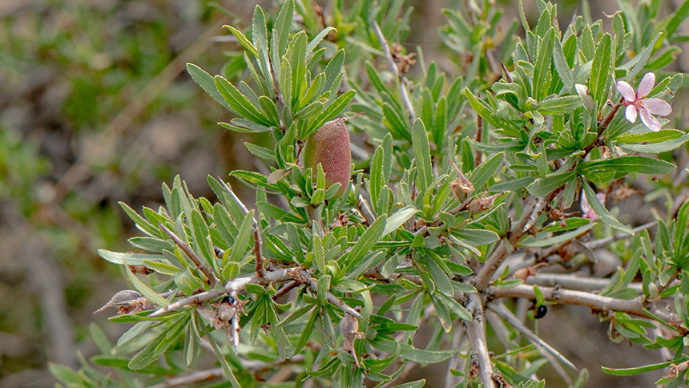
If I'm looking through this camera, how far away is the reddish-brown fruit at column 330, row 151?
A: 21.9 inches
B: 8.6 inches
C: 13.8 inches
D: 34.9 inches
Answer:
C: 13.8 inches
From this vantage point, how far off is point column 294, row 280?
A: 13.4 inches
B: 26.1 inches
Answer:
A: 13.4 inches
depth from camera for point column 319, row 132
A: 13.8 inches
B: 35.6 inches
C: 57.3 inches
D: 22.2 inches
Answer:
A: 13.8 inches
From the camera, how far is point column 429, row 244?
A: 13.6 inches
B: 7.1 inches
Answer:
A: 13.6 inches
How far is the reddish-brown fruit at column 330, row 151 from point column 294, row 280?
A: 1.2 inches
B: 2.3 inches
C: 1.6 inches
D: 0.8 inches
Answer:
C: 1.6 inches
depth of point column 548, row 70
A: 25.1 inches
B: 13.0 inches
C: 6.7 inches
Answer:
B: 13.0 inches
